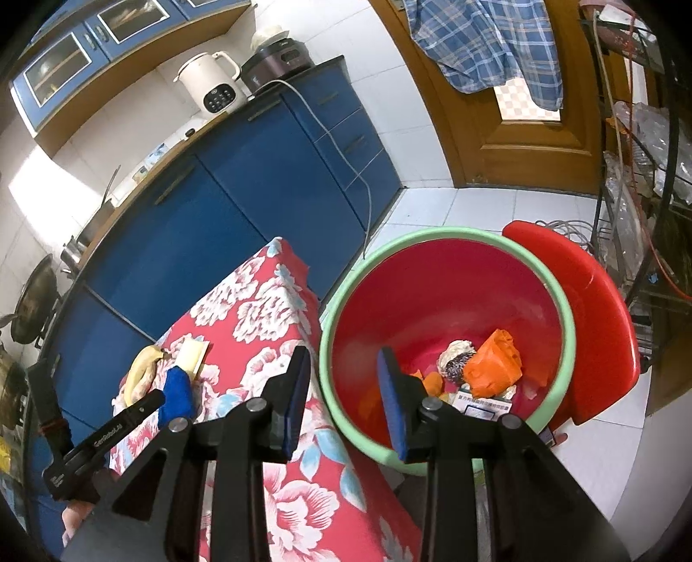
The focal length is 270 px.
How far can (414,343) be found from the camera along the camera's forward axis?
41.2 centimetres

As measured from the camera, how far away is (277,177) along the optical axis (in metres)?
0.808

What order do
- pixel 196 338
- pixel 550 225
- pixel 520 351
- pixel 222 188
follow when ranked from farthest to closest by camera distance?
pixel 550 225 → pixel 222 188 → pixel 196 338 → pixel 520 351

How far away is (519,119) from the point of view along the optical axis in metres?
0.696

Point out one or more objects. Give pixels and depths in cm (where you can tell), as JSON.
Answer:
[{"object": "orange bag", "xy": [493, 368], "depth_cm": 31.4}, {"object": "wire rack", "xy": [642, 169]}]

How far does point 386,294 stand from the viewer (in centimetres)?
32.5

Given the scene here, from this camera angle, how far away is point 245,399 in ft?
0.815

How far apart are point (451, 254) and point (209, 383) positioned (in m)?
0.340

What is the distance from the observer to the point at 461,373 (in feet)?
1.141

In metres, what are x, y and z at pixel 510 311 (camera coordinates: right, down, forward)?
(0.210, 0.032, 0.286)

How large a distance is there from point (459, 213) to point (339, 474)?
3.685ft

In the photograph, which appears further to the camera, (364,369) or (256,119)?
(256,119)

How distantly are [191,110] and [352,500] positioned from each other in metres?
1.456

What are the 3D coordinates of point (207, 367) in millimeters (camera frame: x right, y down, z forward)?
(-186, 110, 315)

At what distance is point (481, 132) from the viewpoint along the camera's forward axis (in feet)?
2.776

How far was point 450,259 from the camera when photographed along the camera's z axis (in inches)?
11.69

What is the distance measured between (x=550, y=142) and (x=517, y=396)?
0.971m

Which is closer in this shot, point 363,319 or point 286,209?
point 363,319
